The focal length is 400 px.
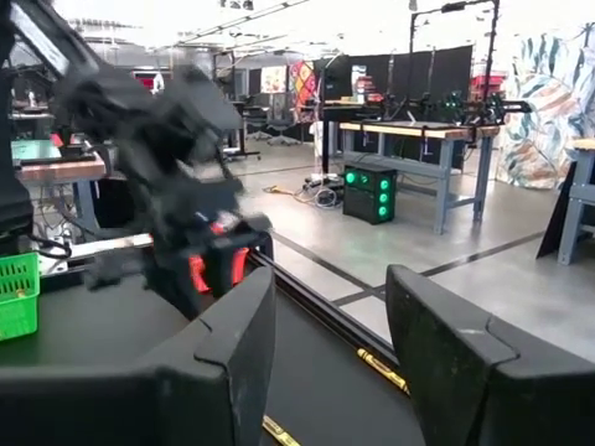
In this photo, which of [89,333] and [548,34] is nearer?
[89,333]

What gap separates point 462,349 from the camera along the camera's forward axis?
0.063 m

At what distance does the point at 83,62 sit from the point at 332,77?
3.535 metres

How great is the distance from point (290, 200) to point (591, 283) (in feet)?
8.578

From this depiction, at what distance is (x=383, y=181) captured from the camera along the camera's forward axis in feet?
10.959

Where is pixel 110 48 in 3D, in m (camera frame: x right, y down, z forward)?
(-2.193, -2.045, 4.610)

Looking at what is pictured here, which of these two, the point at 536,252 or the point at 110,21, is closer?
the point at 536,252

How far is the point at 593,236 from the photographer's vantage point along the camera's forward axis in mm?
2893

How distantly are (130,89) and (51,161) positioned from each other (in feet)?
5.633

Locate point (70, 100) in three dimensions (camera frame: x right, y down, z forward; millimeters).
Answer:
(-217, -117, 375)

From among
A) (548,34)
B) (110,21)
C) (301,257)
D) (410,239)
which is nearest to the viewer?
(301,257)

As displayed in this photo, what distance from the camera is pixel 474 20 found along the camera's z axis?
138.31 inches

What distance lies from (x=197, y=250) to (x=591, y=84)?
14.589ft

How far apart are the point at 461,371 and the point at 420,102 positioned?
367.8 cm

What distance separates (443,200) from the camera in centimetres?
322.2

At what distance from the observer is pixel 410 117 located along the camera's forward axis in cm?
350.3

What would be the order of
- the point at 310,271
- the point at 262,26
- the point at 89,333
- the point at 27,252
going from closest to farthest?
the point at 89,333 → the point at 27,252 → the point at 310,271 → the point at 262,26

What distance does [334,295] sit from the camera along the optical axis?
7.373ft

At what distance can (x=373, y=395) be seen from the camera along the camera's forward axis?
0.383m

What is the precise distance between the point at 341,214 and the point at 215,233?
333.7 cm

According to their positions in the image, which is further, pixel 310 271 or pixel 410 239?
pixel 410 239

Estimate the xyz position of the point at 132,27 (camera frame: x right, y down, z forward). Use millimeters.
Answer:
(-1958, -2307, 4640)

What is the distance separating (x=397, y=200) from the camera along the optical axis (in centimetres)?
408.5
